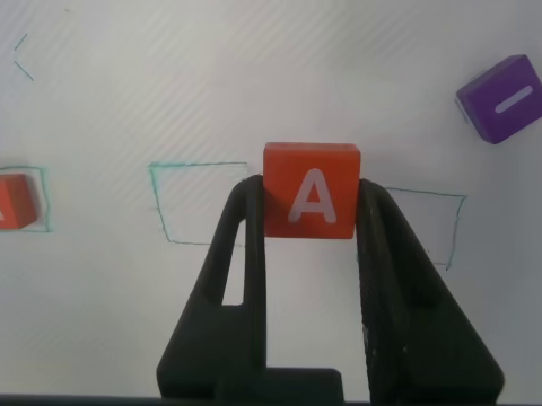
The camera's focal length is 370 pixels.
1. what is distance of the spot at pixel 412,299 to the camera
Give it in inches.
3.3 in.
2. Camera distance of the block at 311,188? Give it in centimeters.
11.5 cm.
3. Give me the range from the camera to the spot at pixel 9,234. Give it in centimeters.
22.9 cm.
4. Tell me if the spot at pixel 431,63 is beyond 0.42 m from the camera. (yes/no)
No.
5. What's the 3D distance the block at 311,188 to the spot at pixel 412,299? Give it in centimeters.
4.6 cm.
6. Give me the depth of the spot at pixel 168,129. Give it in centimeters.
20.0 cm.
